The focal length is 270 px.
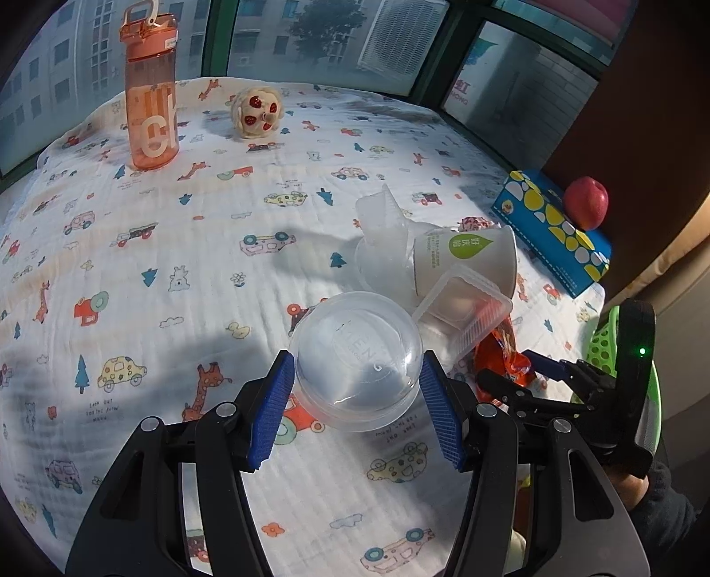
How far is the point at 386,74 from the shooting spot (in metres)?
0.60

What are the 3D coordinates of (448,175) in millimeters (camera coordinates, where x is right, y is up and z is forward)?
(166, 201, 448)

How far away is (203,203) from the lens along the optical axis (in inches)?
10.07

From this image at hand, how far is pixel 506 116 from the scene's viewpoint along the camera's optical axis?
863mm

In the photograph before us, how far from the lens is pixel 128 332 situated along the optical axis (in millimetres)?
160

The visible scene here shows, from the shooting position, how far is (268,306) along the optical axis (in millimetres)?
213

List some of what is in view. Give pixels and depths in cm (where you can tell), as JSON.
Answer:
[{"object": "orange water bottle", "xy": [151, 88]}, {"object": "white paper cup", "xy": [466, 262], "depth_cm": 19.8}, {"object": "clear plastic dome lid", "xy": [356, 360]}, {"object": "clear rectangular tray", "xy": [463, 306]}, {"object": "clear plastic cup", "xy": [384, 222]}, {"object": "plush toy", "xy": [257, 113], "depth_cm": 31.3}]

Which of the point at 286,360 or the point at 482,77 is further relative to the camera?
the point at 482,77

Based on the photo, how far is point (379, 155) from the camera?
1.373 ft

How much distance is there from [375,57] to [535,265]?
0.64 meters

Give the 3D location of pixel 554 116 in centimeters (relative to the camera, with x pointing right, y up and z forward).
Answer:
(84.7, 73.4, 77.2)

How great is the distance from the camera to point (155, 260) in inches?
7.93

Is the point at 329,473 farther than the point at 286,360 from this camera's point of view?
Yes

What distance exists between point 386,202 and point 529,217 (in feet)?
1.00

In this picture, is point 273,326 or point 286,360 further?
point 273,326

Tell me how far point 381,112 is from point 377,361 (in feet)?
2.08

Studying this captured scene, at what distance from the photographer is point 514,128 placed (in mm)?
929

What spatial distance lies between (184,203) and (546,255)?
0.52 metres
